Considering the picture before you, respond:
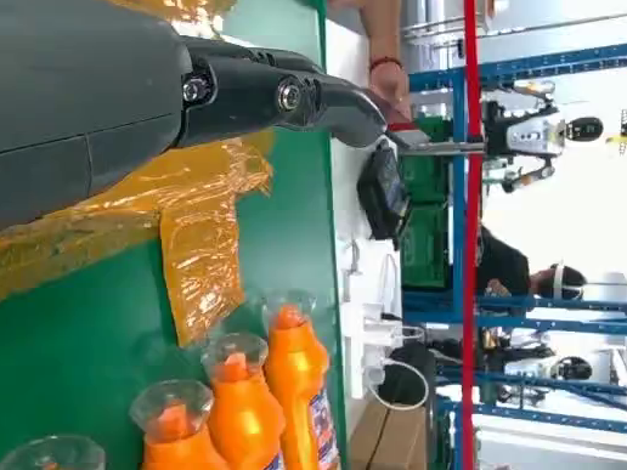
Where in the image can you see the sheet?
[198,226]

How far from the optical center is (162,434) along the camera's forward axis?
38.5cm

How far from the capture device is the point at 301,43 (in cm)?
72.4

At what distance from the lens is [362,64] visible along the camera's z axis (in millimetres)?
1053

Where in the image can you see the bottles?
(247, 445)

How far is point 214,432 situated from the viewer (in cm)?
47.4
